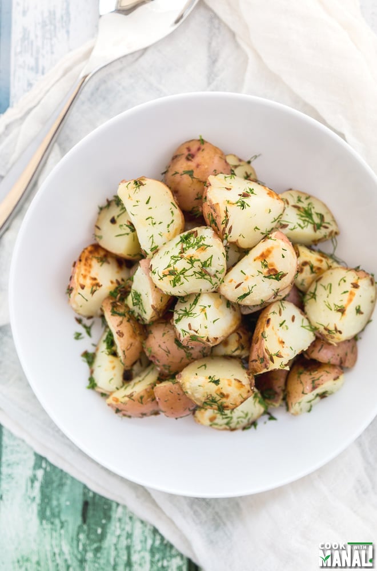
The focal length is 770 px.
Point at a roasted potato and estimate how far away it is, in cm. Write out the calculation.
Location: (240, 209)
Edges: (204, 192), (276, 225)
Apparent span = √((276 - 204)² + (225 - 192)²) = 79 px
Physical span ≈ 4.6 cm
Depth = focal length × physical span / apparent span = 770 × 4.6 / 79 = 44.8 cm
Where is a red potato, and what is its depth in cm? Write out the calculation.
Location: (217, 382)
Edges: (177, 379), (253, 385)
Apparent span = √((253 - 177)² + (385 - 379)²) = 76 px
Physical span ≈ 4.5 cm
Depth = focal length × physical span / apparent span = 770 × 4.5 / 76 = 45.6 cm
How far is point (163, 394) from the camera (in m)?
0.46
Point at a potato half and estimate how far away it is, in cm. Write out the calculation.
Location: (151, 212)
Edges: (135, 179), (167, 241)
Apparent span = √((167 - 135)² + (241 - 179)²) = 70 px
Physical span ≈ 4.1 cm
Depth = focal length × physical span / apparent span = 770 × 4.1 / 70 = 45.1 cm
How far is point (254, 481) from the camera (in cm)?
50.2
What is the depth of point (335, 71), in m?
0.51
